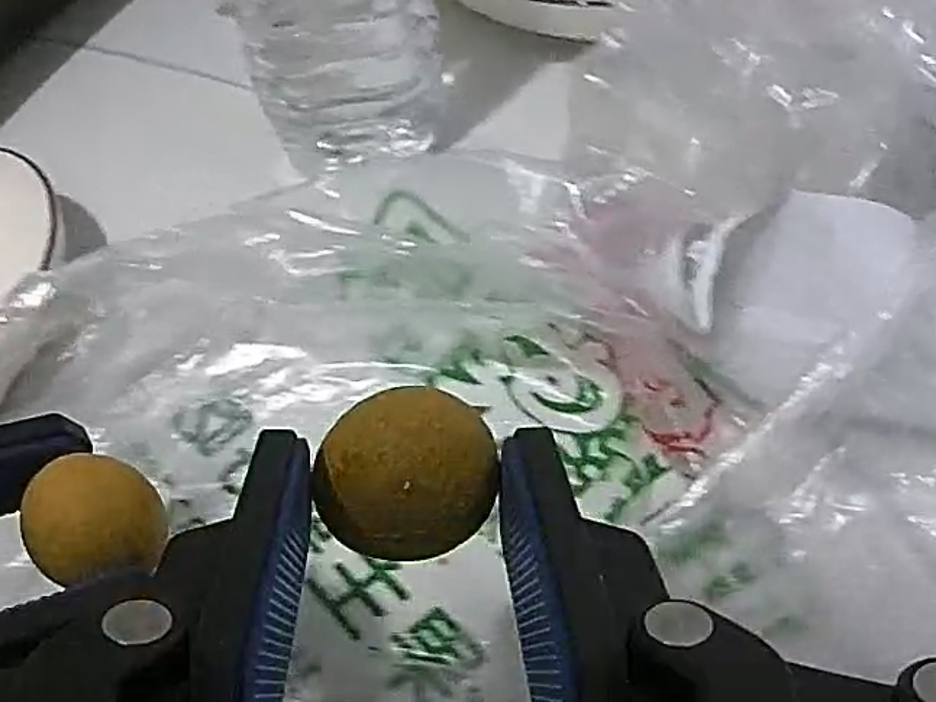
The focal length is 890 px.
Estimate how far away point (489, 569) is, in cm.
20.8
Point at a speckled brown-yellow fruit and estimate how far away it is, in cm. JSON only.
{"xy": [407, 473], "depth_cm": 11.7}
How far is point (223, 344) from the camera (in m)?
0.260
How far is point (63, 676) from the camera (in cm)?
6.9
